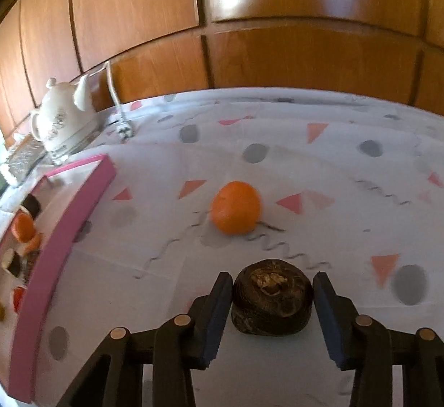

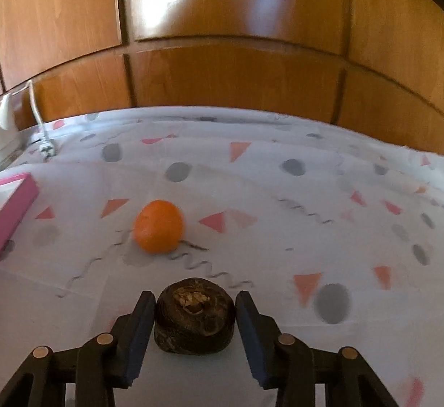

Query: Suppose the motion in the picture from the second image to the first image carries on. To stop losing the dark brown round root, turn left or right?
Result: right
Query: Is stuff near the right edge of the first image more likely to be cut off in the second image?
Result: no
